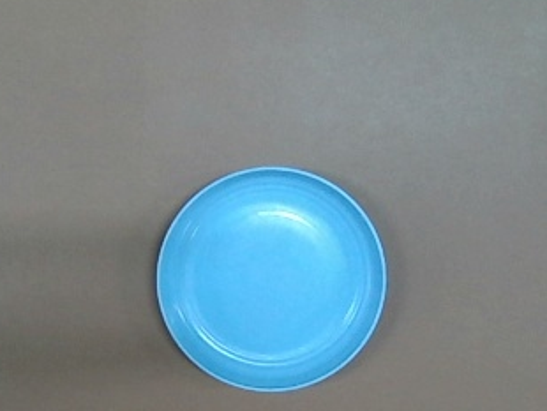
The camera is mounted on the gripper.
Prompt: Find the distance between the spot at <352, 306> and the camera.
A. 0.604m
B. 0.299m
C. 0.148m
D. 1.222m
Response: A

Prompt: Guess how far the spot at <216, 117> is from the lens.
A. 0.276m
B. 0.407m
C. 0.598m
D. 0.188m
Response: C

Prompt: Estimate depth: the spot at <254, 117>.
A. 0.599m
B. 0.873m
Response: A

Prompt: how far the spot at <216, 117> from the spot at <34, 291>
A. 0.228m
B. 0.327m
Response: A

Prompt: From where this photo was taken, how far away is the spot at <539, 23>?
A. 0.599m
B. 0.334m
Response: A

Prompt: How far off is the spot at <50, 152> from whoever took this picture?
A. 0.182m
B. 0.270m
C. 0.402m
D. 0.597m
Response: D

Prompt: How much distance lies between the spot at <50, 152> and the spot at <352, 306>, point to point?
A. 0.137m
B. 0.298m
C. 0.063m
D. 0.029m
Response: B

